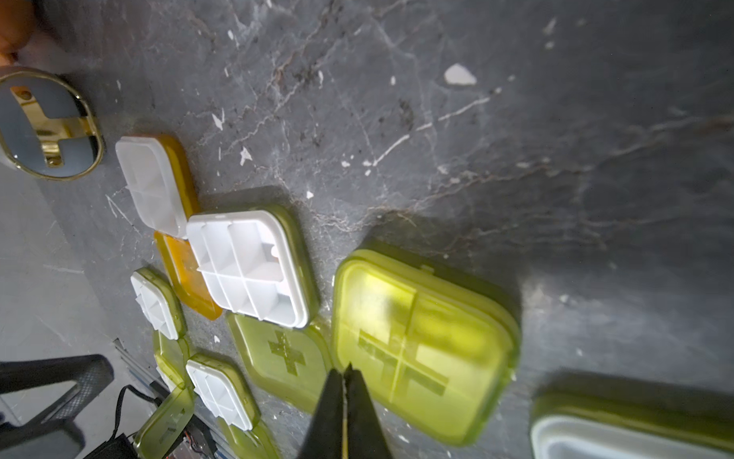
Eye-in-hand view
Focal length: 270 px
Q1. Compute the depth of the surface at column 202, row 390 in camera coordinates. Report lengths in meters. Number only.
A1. 0.276

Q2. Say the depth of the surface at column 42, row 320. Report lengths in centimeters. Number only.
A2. 50.2

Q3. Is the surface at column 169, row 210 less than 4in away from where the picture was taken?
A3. no

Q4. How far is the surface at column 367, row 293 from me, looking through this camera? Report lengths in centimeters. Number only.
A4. 11.1

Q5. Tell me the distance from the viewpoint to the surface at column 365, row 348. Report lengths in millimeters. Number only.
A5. 122

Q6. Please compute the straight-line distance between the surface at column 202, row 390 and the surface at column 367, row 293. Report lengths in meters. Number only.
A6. 0.279

